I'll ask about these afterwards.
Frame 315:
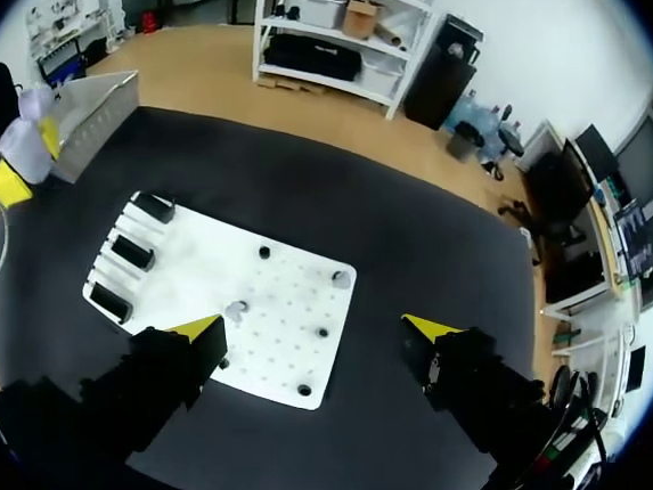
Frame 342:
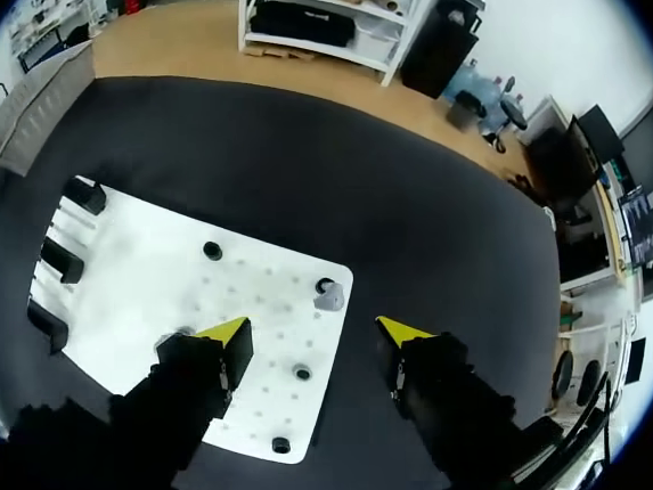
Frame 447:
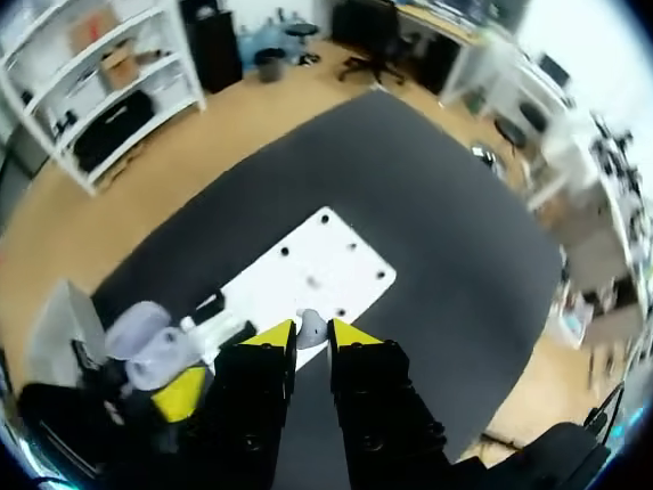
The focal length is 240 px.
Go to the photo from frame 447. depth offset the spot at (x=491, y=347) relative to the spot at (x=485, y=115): -1.429 m.
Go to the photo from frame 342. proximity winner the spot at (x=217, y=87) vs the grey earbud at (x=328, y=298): The grey earbud at (x=328, y=298).
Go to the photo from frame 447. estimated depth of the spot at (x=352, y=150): 0.444 m.
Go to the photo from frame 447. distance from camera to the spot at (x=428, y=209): 0.405 m.
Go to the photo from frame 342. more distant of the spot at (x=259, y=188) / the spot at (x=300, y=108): The spot at (x=300, y=108).
